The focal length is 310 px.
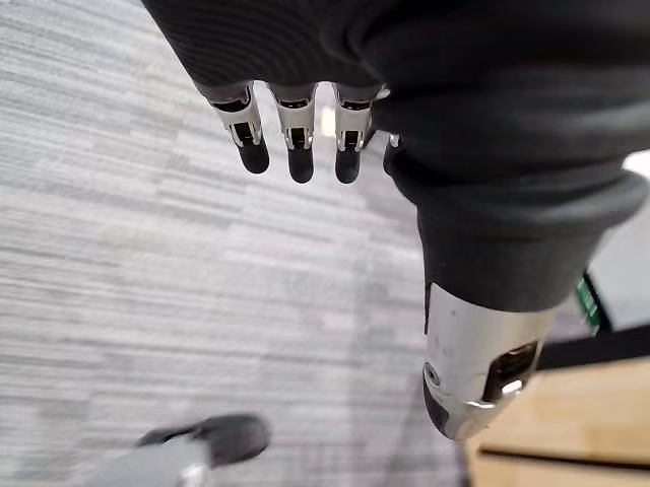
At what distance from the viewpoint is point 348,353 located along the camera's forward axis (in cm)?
65.8

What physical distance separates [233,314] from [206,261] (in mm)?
121

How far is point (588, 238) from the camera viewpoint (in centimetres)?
6.1

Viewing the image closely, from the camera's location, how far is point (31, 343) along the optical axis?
0.463 meters

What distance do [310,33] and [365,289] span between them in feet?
2.298

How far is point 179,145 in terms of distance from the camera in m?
0.715

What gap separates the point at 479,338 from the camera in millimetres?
83

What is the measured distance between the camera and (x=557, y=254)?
64 millimetres

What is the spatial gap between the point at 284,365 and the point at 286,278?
7.08 inches

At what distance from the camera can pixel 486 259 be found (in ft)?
0.224

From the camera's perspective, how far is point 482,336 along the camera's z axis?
8.2 cm

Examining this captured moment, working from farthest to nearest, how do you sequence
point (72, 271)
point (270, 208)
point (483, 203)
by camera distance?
point (270, 208) > point (72, 271) > point (483, 203)

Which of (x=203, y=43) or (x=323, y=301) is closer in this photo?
(x=203, y=43)

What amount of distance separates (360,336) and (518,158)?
0.667 metres

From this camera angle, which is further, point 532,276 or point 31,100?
point 31,100

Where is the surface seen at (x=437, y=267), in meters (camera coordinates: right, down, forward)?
(0.027, 0.004, 0.079)

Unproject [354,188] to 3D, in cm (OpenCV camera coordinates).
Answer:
(6.4, -18.8, 89.4)

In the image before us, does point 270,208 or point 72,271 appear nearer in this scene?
point 72,271

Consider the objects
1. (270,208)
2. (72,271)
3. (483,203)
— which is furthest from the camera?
(270,208)

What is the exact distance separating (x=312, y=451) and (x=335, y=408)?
83mm

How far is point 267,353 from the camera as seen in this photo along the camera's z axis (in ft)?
1.965

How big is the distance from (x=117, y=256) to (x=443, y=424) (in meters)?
0.625

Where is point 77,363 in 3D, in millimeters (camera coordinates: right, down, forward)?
(-393, 171, 474)
